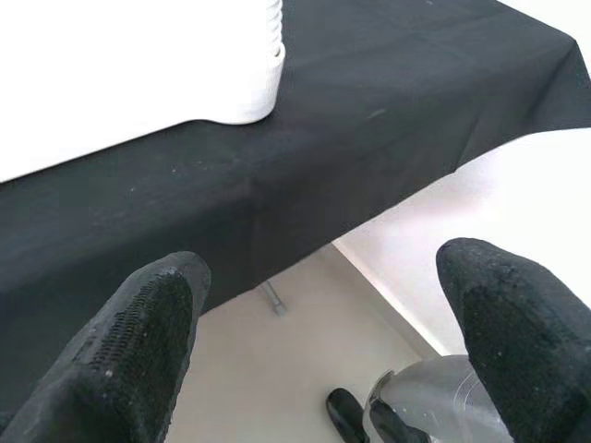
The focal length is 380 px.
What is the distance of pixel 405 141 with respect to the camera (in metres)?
0.346

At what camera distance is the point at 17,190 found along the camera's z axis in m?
0.211

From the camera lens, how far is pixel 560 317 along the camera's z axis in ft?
0.207

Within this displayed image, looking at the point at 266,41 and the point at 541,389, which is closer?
the point at 541,389

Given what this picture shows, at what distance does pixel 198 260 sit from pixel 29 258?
146 mm

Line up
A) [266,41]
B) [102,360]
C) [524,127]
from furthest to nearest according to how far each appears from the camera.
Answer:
[524,127]
[266,41]
[102,360]

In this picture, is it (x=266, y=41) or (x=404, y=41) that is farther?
(x=404, y=41)

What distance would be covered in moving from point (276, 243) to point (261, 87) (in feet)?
0.385

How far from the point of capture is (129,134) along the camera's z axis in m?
0.243

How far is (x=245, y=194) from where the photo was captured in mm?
252

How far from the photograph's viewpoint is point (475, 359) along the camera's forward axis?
0.085 metres

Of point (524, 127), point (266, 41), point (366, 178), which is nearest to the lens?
point (266, 41)

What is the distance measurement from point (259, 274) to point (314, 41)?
239 millimetres

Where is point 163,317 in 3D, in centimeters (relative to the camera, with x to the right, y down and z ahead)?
(-2.7, 1.9, 7.4)

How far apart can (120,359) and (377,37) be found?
1.375ft

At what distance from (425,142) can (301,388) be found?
74.2 cm

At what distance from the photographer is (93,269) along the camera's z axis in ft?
0.676

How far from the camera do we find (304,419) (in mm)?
876

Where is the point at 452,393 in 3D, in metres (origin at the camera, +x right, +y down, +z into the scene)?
(0.157, 0.176, 0.380)

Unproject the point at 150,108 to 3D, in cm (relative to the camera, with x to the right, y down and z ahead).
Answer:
(-9.4, -7.1, 23.8)

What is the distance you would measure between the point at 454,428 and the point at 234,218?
12.27 inches

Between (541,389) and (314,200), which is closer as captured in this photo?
(541,389)

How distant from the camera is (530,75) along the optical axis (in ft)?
1.439
